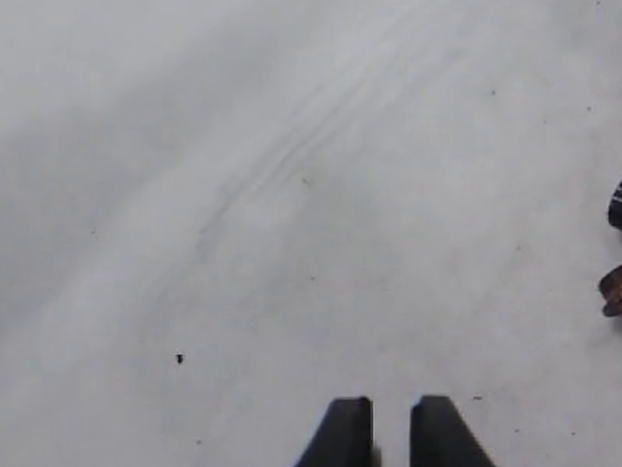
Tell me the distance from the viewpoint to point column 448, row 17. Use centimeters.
The camera is 27.7 cm from point column 448, row 17.

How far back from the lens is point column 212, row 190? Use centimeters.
Looks like 32.2 cm.

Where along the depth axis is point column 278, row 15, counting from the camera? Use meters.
It's roughly 0.328 m from the lens.

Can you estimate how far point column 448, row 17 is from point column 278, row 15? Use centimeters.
Around 8.5 cm, point to point.

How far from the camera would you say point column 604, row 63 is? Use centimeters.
Point column 604, row 63 sits about 23.7 cm away.

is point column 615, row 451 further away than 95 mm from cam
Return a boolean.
true

